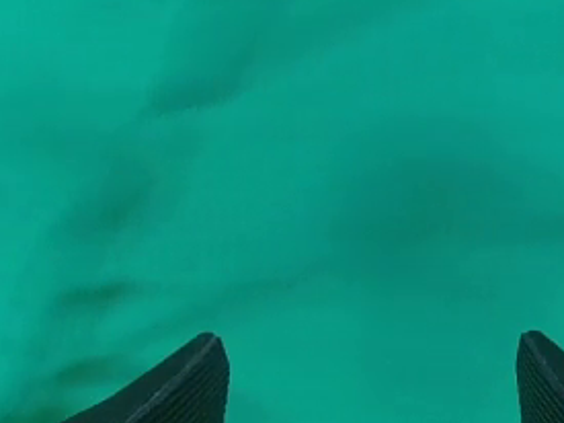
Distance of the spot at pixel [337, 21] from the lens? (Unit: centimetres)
21.0 cm.

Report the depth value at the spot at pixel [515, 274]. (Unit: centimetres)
21.5 cm.

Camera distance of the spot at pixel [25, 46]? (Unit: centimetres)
23.2 cm.

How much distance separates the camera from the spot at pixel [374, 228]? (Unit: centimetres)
22.1 cm.

